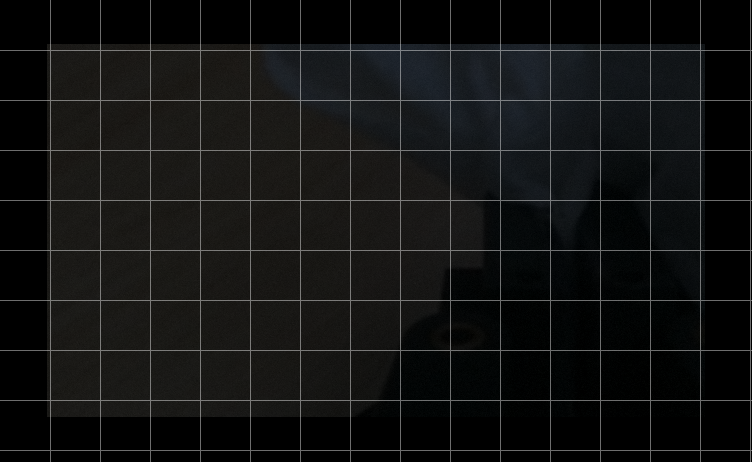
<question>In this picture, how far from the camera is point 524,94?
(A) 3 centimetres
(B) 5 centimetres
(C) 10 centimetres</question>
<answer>(C) 10 centimetres</answer>
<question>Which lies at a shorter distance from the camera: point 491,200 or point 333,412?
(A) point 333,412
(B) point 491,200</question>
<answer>(B) point 491,200</answer>
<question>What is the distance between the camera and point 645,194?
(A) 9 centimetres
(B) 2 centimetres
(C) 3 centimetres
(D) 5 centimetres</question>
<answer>(A) 9 centimetres</answer>
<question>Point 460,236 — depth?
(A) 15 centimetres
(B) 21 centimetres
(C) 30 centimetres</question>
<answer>(B) 21 centimetres</answer>
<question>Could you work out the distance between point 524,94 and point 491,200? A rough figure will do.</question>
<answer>2 centimetres</answer>
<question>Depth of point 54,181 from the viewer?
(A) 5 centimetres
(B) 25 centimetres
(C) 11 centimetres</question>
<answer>(B) 25 centimetres</answer>
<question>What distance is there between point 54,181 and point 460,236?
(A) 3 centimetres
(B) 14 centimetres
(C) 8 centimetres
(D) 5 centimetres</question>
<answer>(B) 14 centimetres</answer>
